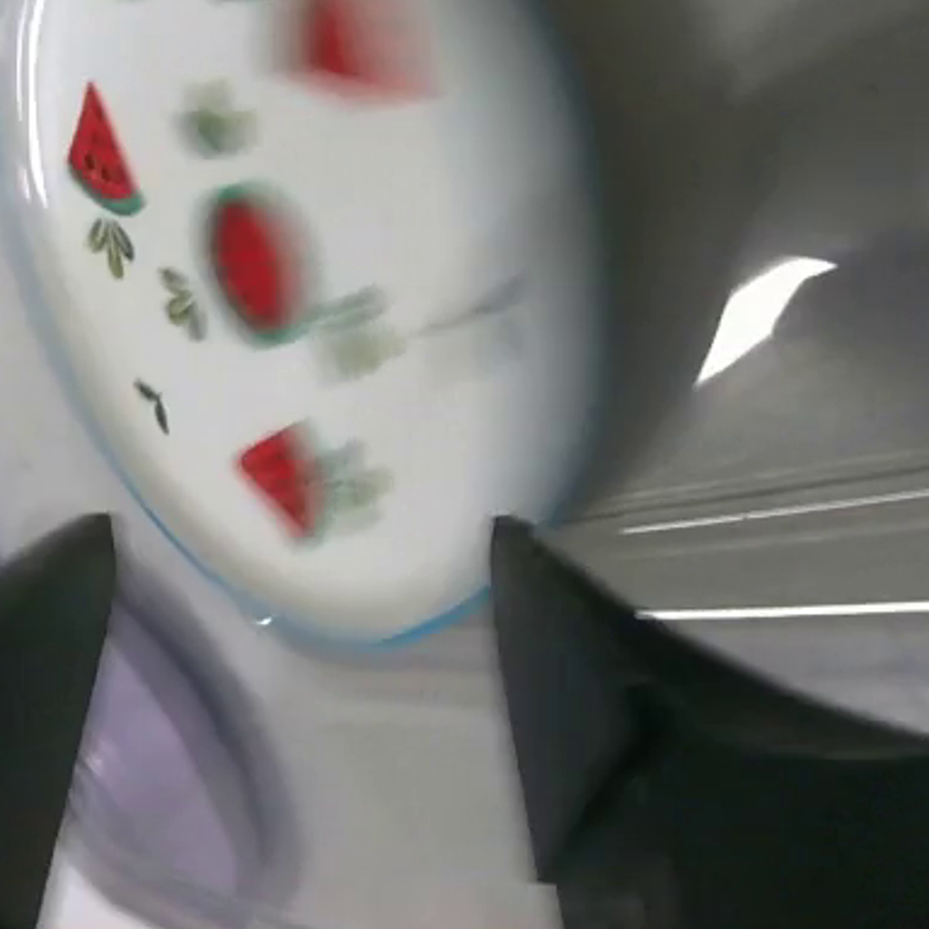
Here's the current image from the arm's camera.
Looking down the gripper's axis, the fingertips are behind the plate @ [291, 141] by 10.2 centimetres.
